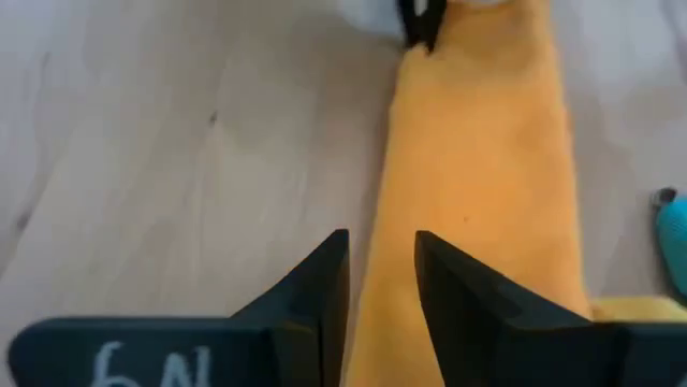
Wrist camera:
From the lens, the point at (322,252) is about 8.9 centimetres away.
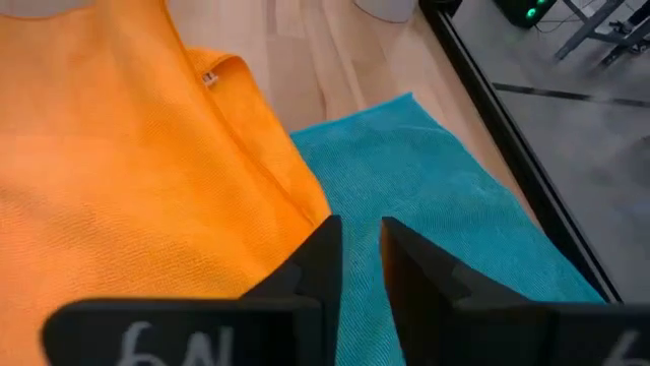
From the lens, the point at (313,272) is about 7.1 centimetres away.
